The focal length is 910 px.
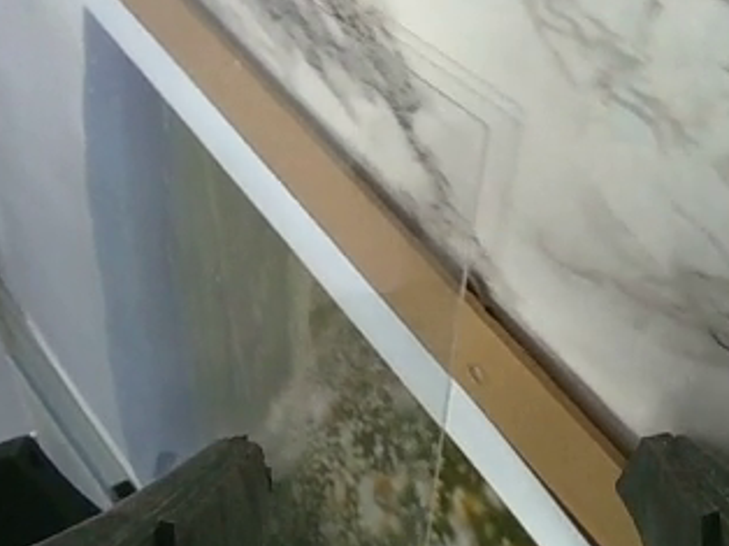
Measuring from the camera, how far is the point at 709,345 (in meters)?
0.130

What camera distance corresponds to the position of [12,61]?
378 millimetres

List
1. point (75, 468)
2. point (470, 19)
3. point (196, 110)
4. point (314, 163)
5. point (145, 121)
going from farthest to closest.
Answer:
point (75, 468) → point (145, 121) → point (196, 110) → point (314, 163) → point (470, 19)

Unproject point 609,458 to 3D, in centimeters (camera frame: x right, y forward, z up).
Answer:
(4.3, 15.3, -3.2)

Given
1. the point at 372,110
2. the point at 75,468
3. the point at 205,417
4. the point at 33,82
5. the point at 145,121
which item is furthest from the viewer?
the point at 75,468

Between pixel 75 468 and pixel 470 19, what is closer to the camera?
pixel 470 19

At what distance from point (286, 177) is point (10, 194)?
0.297 meters

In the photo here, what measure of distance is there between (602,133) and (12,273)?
1.539 ft

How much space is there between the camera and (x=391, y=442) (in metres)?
0.217

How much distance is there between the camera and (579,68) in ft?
0.439

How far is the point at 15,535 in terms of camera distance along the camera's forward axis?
302mm

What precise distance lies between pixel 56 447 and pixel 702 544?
0.601 m

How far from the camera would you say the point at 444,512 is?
20.8 centimetres

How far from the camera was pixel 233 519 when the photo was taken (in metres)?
0.129

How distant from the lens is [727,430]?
5.19 inches

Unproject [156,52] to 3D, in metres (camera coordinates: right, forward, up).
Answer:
(-0.054, 0.255, 0.058)

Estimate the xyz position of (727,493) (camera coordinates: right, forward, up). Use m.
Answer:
(0.044, 0.104, -0.027)

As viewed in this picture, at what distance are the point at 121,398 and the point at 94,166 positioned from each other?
133mm

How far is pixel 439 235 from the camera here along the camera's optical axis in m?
0.178

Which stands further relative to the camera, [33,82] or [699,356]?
[33,82]

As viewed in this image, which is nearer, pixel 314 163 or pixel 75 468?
pixel 314 163

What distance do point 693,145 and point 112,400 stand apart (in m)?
0.377

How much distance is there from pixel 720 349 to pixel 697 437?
18 mm
